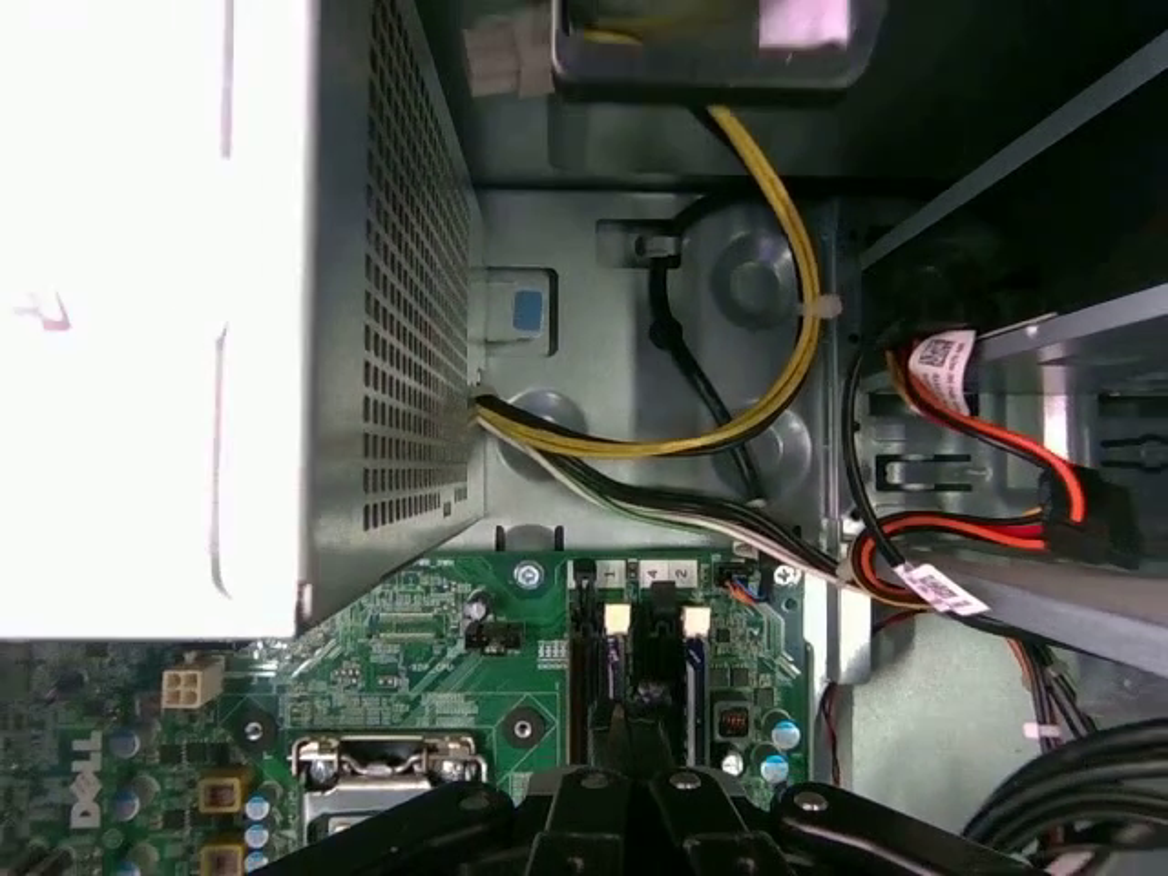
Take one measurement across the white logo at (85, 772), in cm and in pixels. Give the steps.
Real size ~ 2.4 cm
Edges: (85, 740), (85, 827)
Size in pixels = 827 - 740 = 87 px
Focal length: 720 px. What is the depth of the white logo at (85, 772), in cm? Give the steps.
Depth = focal length * real size / size in pixels = 720 * 2.4 / 87 = 19.9 cm
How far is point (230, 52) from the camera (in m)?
0.07
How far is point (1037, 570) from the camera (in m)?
0.14
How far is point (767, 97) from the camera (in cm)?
7.1
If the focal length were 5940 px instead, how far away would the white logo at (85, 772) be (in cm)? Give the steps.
Depth = focal length * real size / size in pixels = 5940 * 2.4 / 87 = 163.9 cm
